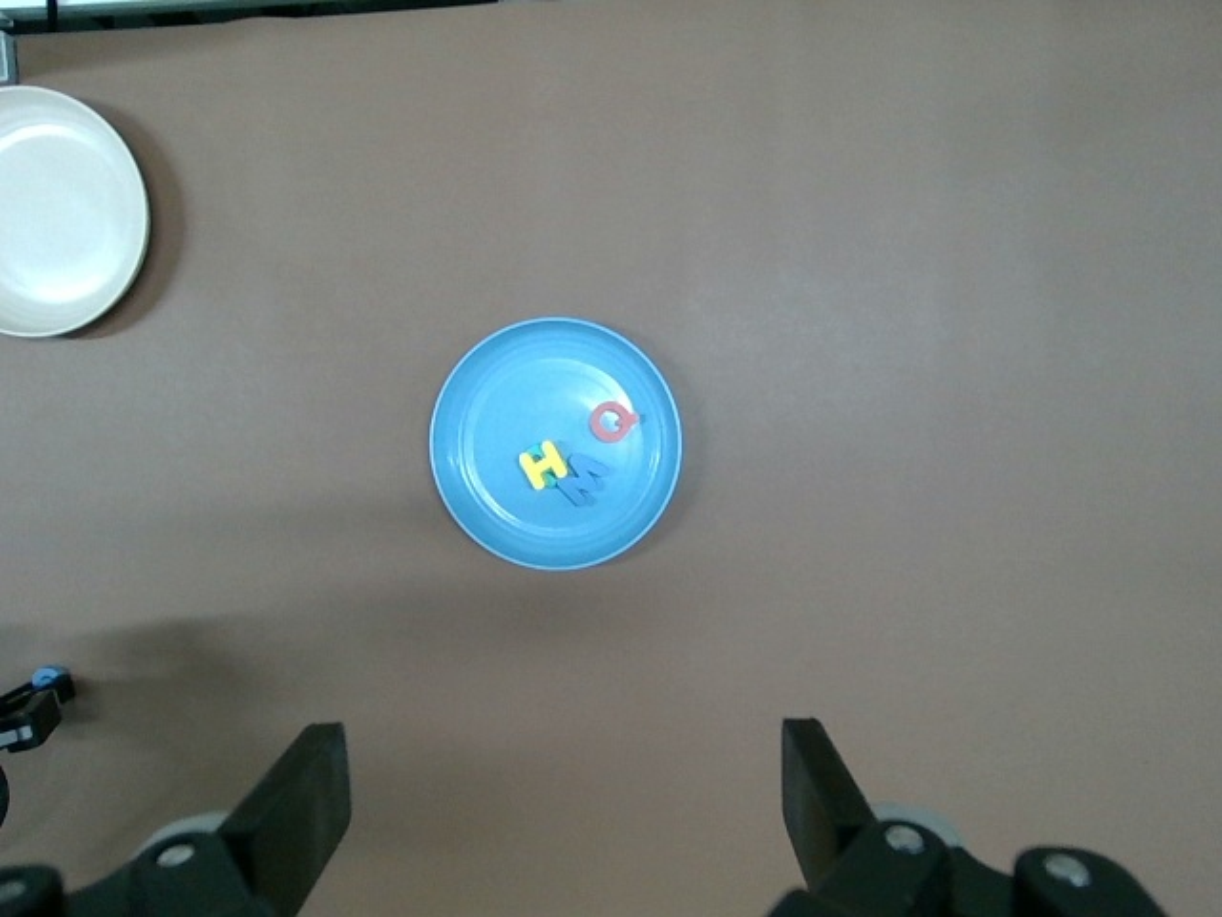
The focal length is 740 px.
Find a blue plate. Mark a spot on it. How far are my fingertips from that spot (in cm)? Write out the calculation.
Where the fingertips would meet: at (566, 730), depth ≈ 16.4 cm
Blue plate: at (558, 434), depth ≈ 59.5 cm
Forward = object depth - fingertip depth = 59.5 - 16.4 = 43.1 cm
Right of the fingertips ≈ -3.5 cm
Down from the fingertips ≈ -8.1 cm
Total distance = √(forward² + right² + down²) = √(43.1² + (-3.5)² + (-8.1)²) = 44.0 cm
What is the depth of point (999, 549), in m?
0.586
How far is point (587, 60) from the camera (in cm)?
58.2
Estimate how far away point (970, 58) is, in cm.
56.4
